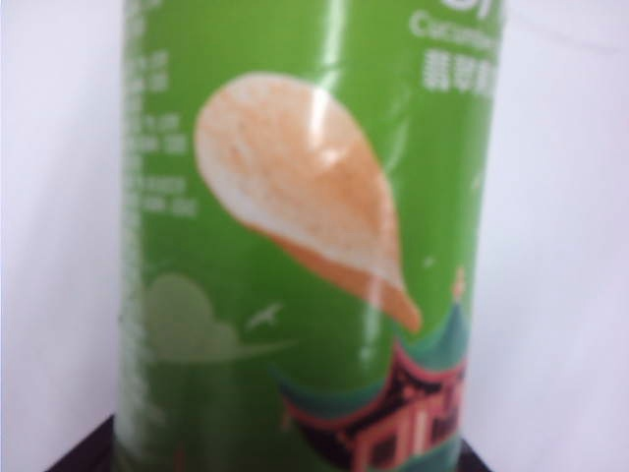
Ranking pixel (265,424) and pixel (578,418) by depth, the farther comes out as pixel (578,418).
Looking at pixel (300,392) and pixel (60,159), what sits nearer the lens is pixel (300,392).
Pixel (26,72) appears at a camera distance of 0.114 m.
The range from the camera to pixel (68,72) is 0.115 m.
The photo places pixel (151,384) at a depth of 0.067 m.
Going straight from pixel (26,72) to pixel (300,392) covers 0.111 m.
